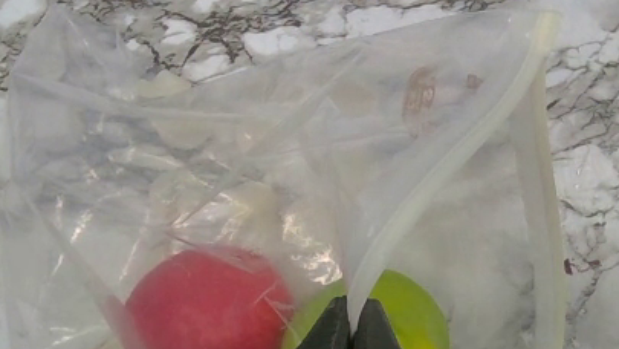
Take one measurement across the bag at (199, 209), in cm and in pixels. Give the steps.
Physical size ≈ 30.3 cm
Edge pixels: (2, 209), (557, 209)
Size in the image = 557 - 2 = 555 px
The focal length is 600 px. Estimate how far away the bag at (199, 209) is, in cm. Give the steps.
Depth = focal length × physical size / size in the image = 600 × 30.3 / 555 = 32.8 cm
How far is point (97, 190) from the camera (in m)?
0.32
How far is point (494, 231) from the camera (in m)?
0.34
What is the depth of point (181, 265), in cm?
25.7
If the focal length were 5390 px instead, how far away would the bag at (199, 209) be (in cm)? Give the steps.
Depth = focal length × physical size / size in the image = 5390 × 30.3 / 555 = 294.3 cm
